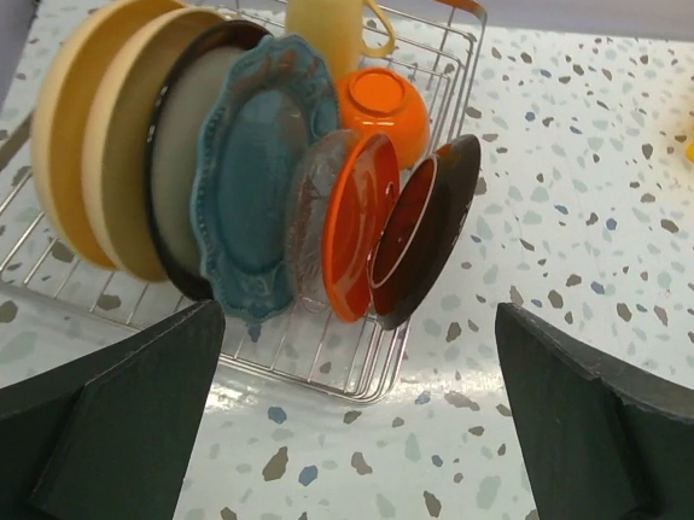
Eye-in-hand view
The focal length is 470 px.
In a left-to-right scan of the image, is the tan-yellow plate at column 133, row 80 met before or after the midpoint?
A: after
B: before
B
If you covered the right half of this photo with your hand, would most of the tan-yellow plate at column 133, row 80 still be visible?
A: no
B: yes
B
